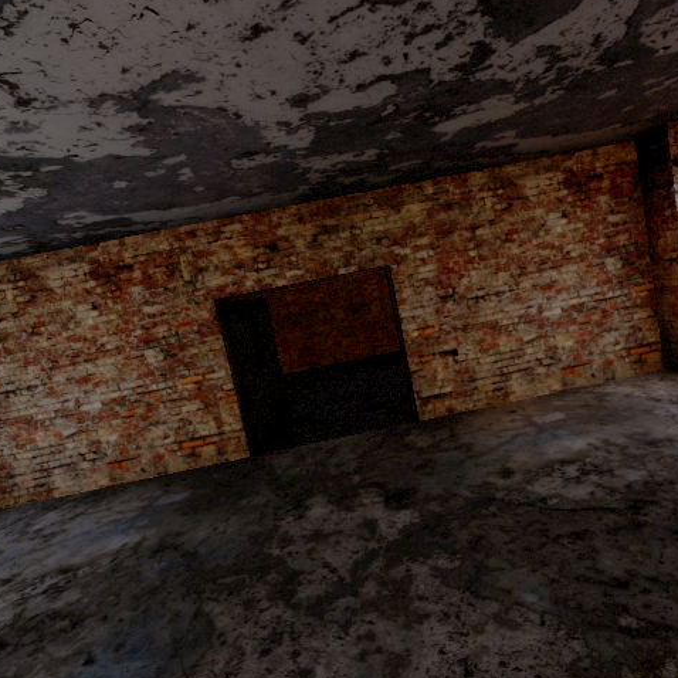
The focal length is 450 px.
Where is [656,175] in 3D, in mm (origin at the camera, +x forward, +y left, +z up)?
(5752, -4152, 2134)

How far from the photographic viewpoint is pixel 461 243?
6.12 m

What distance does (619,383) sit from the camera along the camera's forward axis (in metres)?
6.00

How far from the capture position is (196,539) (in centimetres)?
405

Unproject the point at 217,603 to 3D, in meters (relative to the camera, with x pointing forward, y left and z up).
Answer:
(3.01, 0.79, -1.76)

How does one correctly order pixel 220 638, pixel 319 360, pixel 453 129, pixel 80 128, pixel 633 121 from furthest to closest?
pixel 319 360 → pixel 633 121 → pixel 453 129 → pixel 80 128 → pixel 220 638

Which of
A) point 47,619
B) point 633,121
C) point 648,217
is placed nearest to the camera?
point 47,619

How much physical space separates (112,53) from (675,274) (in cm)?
647

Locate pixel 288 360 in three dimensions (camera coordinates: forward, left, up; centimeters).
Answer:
(1528, 163, -75)

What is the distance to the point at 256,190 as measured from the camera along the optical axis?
5143 mm

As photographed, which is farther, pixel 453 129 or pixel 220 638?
pixel 453 129

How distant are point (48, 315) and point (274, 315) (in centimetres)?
915

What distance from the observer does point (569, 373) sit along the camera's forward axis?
6.23 metres

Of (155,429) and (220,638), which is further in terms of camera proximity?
(155,429)

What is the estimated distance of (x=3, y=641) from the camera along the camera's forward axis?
10.3 ft

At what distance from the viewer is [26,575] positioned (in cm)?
411

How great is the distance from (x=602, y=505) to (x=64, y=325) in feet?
21.1

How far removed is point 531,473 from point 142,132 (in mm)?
4067

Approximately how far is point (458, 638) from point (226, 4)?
3.24m

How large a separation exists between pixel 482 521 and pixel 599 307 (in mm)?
4282

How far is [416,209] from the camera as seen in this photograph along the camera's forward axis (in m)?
6.10

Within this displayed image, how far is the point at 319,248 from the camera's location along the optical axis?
614cm

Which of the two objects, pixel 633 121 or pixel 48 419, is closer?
pixel 633 121
